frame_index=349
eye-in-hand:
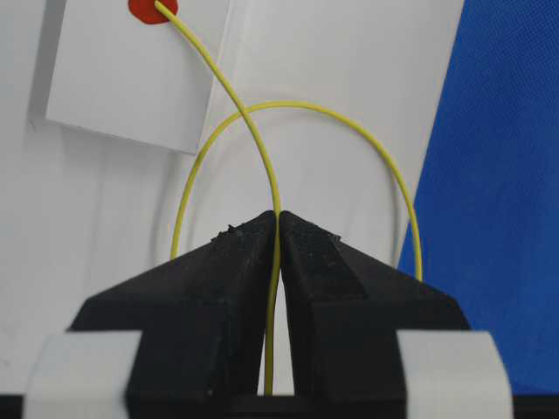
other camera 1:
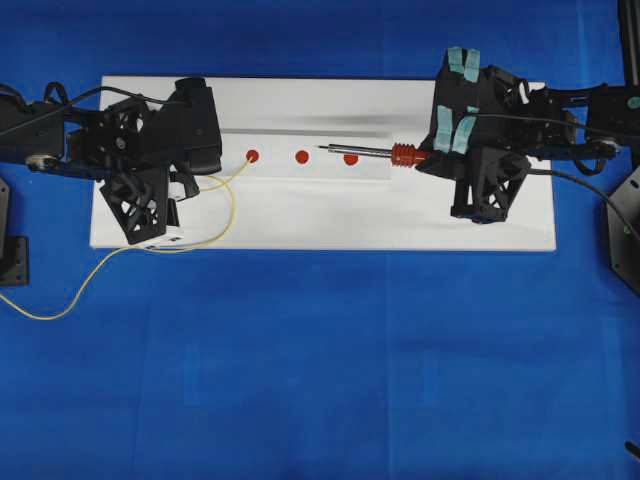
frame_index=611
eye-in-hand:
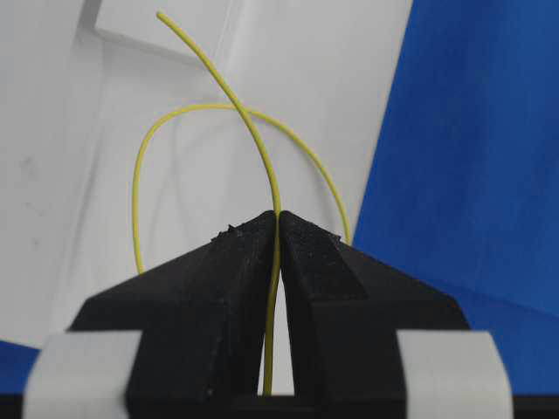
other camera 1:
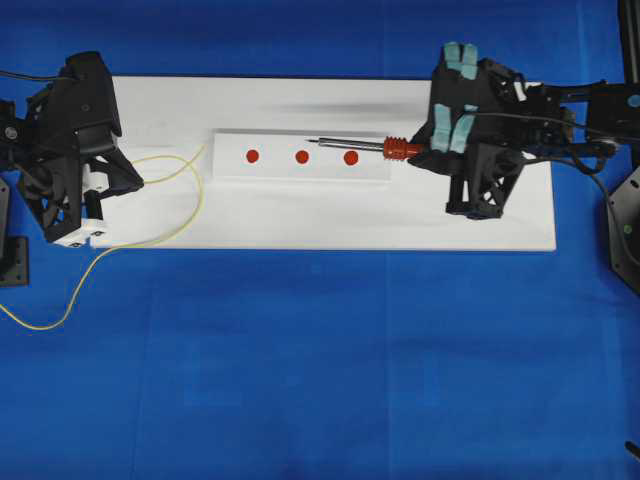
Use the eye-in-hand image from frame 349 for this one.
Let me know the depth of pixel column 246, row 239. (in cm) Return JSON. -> {"result_cm": 12.1}
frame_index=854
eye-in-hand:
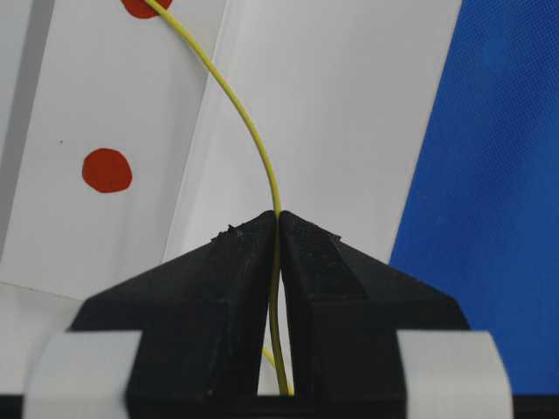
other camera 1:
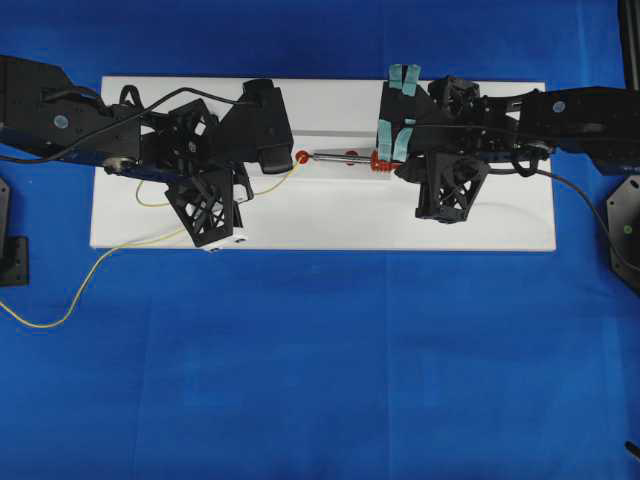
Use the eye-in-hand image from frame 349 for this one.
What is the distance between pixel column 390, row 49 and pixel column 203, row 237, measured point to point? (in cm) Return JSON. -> {"result_cm": 10.7}
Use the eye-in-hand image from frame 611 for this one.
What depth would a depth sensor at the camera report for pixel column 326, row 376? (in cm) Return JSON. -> {"result_cm": 6.5}
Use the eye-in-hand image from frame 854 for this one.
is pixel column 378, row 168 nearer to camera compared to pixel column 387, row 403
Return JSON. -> {"result": false}
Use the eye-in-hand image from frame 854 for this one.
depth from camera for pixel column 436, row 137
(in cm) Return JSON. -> {"result_cm": 22.8}
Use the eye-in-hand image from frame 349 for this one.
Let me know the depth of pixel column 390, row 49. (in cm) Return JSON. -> {"result_cm": 22.2}
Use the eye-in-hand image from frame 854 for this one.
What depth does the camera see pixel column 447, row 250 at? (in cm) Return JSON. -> {"result_cm": 23.5}
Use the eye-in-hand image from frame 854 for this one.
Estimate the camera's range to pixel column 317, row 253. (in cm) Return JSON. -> {"result_cm": 11.1}
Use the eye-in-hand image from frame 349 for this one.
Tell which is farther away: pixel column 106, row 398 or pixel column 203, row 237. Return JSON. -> {"result": "pixel column 203, row 237"}
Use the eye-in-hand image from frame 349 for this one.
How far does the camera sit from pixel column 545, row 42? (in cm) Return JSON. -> {"result_cm": 23.0}
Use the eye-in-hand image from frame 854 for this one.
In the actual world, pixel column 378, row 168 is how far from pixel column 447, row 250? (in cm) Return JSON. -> {"result_cm": 4.8}
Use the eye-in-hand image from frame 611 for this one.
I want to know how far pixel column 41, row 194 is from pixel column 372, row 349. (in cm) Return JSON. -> {"result_cm": 22.9}
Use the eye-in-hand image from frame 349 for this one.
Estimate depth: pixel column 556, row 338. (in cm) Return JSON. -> {"result_cm": 24.6}
